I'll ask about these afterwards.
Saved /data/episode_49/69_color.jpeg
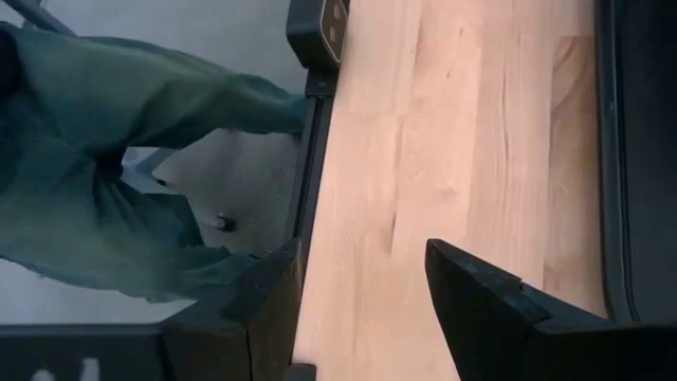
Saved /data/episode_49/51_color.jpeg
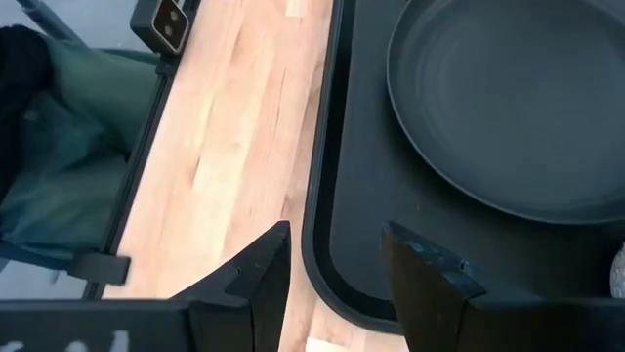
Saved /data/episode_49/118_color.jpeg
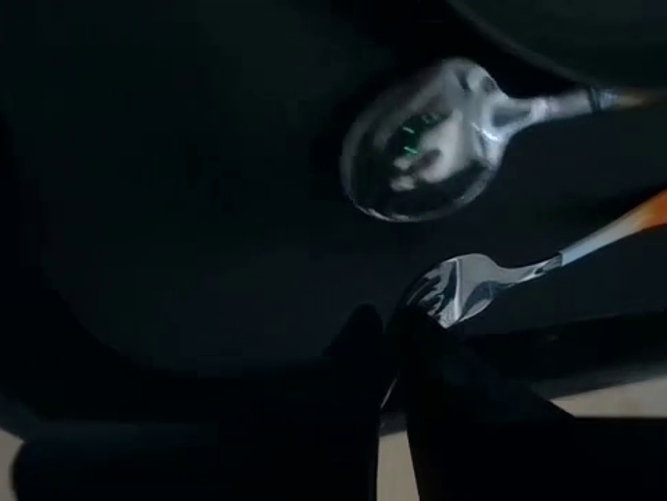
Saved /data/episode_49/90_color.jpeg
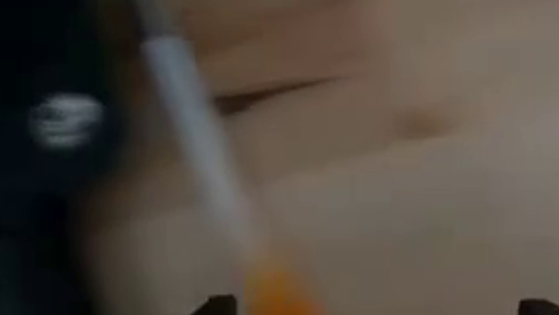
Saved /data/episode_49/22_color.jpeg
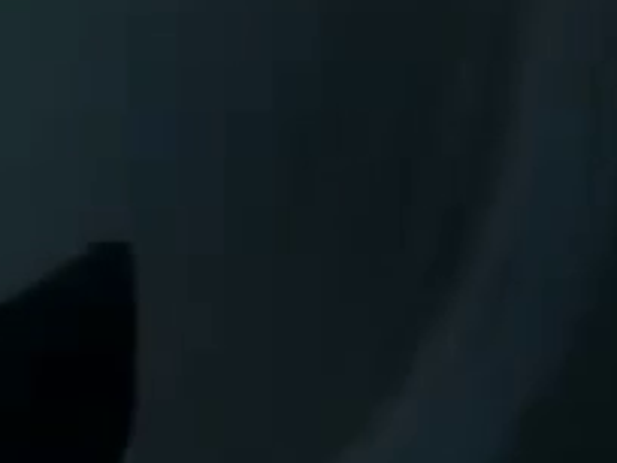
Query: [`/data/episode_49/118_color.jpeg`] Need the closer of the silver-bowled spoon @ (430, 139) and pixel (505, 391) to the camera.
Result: Pixel (505, 391).
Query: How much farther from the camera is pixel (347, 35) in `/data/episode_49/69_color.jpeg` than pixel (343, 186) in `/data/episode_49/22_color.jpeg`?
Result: 139 mm.
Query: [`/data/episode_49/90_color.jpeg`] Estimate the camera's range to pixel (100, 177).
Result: About 129 mm.
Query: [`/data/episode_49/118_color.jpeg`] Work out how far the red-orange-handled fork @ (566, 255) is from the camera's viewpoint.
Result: About 164 mm.
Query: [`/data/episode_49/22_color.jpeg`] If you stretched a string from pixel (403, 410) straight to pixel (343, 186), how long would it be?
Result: About 30 mm.
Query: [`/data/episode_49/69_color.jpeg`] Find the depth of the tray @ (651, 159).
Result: About 202 mm.
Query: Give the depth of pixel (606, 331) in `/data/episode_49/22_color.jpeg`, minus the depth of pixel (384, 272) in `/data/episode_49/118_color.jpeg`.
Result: -36 mm.
